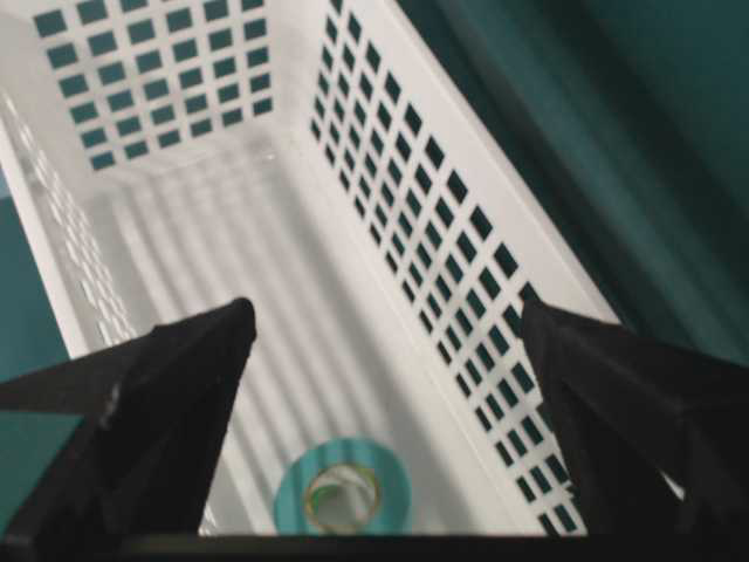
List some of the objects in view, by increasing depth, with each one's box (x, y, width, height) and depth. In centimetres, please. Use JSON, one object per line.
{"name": "green tape roll", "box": [274, 438, 137, 97], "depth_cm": 29.6}
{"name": "white plastic basket", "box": [0, 0, 616, 534], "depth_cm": 37.5}

